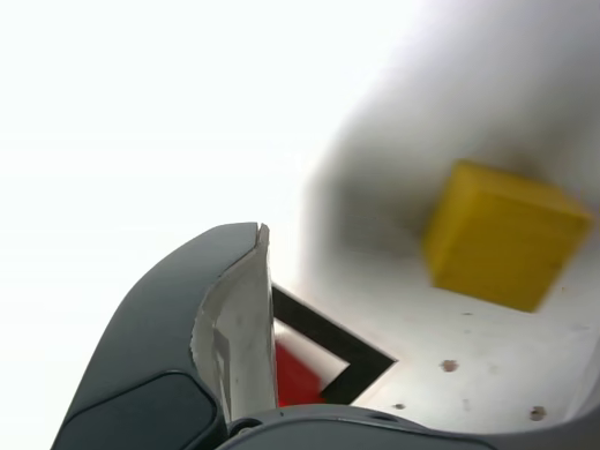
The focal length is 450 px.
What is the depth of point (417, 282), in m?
0.21
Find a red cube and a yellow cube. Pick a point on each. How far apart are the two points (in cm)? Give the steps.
Red cube: at (293, 379), depth ~ 23.5 cm
Yellow cube: at (504, 234), depth ~ 15.6 cm
Gap across the image ~ 9.7 cm
Depth gap = 23.5 - 15.6 = 7.9 cm
Distance = sqrt(gap across the image**2 + depth gap**2) = sqrt(9.7**2 + 7.9**2) = 12.5 cm
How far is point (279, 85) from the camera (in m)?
0.18
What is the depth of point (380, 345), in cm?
23.4
